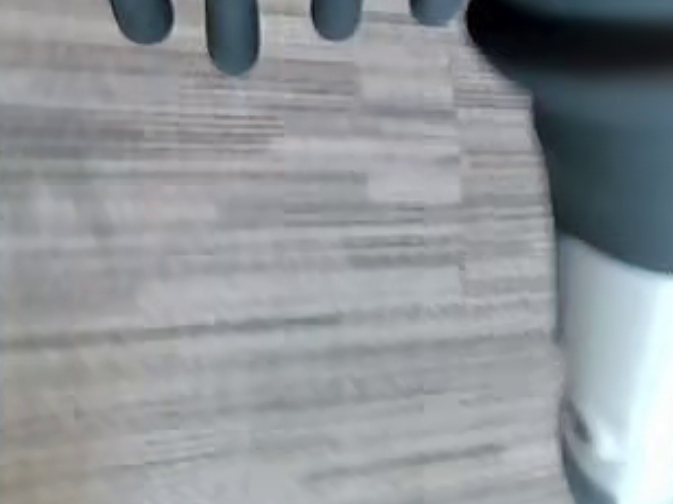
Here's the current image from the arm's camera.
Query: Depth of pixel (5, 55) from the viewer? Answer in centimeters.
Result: Roughly 51.7 centimeters.
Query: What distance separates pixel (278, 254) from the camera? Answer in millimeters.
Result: Roughly 613 millimeters.
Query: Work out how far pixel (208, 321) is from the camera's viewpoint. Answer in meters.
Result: Roughly 0.588 meters.
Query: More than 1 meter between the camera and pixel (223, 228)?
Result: No.
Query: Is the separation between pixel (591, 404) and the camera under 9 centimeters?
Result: No.
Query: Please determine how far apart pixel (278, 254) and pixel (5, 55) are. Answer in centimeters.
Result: Roughly 28.9 centimeters.
